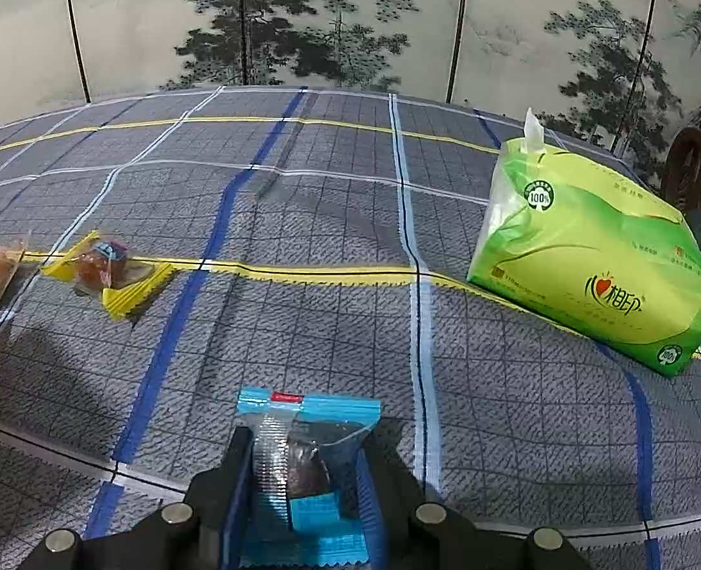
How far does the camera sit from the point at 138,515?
9.5 cm

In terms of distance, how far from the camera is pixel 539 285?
0.544 ft

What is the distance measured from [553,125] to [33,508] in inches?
46.08

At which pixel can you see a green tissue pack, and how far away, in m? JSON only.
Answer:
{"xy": [598, 270], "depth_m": 0.151}

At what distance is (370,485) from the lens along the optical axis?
0.086m

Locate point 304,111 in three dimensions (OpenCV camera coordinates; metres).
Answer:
(-0.041, -0.175, 0.368)

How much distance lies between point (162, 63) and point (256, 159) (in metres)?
0.810

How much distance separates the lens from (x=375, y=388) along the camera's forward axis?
143mm

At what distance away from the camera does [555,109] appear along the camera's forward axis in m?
0.870

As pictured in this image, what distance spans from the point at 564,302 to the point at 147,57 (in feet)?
3.454

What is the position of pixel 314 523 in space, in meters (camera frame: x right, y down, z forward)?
(-0.008, 0.063, 0.090)

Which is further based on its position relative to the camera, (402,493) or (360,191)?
(360,191)

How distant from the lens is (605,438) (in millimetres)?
130

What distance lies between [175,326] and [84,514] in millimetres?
87

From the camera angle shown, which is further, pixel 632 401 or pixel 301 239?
pixel 301 239

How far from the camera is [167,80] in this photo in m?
0.837

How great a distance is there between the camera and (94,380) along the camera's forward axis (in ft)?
0.427

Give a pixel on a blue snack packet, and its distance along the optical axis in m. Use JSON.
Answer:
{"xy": [304, 469], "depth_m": 0.096}

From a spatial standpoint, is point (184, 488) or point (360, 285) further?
point (360, 285)
